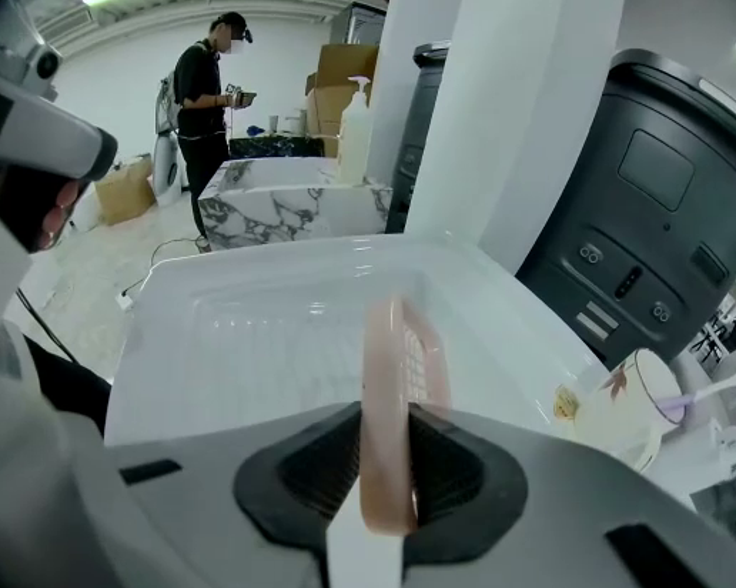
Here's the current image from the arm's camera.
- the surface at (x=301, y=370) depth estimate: 19.3 centimetres
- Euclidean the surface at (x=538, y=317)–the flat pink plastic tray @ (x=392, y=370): 24.1 centimetres
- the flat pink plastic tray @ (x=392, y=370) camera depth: 10.2 centimetres
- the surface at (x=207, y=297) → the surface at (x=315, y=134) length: 126.9 centimetres
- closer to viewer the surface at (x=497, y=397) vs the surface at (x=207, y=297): the surface at (x=497, y=397)
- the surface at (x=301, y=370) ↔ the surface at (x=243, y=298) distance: 10.4 centimetres
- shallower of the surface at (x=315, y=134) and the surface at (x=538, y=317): the surface at (x=538, y=317)
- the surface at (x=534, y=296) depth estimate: 24.6 centimetres
